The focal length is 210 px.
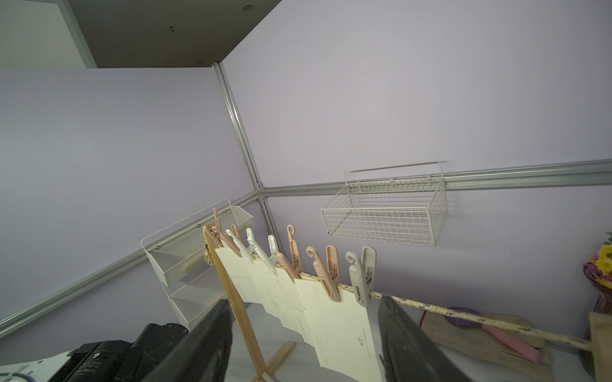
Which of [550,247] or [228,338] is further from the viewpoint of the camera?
[550,247]

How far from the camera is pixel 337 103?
628 millimetres

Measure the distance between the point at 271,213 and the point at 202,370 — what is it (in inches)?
38.99

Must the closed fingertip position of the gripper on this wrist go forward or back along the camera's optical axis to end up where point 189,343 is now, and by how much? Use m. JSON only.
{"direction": "back", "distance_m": 0.026}

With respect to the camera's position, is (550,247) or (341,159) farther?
(341,159)

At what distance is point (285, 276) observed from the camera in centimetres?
30.2

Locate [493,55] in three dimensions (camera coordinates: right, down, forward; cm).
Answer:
(35.7, -22.7, 39.7)

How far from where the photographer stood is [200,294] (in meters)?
0.784

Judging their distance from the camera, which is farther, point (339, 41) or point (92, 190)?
point (92, 190)

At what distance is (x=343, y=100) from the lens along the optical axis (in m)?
0.612

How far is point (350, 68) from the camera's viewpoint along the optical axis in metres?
0.568

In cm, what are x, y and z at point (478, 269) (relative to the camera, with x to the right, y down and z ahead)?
(45.3, 19.9, 54.9)

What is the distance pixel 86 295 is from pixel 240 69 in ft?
2.736

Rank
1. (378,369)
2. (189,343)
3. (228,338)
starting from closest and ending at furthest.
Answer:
(189,343) → (228,338) → (378,369)

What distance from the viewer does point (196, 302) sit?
76.6cm

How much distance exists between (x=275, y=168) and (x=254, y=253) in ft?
1.913

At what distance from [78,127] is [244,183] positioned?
1.792 feet

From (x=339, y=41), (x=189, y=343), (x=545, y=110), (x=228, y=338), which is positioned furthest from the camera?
(x=339, y=41)

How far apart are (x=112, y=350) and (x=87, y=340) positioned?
47.5cm

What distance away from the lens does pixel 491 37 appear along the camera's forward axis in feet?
1.284

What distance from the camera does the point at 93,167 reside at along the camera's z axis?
0.626 metres

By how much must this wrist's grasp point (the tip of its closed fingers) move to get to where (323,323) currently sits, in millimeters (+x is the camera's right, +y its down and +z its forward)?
(26, 109, 174)

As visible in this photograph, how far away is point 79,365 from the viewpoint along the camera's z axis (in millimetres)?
291

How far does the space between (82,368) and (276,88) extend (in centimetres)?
75.0

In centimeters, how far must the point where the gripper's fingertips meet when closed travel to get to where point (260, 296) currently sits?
35.9

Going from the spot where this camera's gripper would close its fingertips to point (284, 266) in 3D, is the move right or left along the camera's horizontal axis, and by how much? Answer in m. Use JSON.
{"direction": "left", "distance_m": 0.024}

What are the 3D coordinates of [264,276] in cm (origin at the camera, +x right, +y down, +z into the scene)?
(-6.3, 13.9, 35.5)
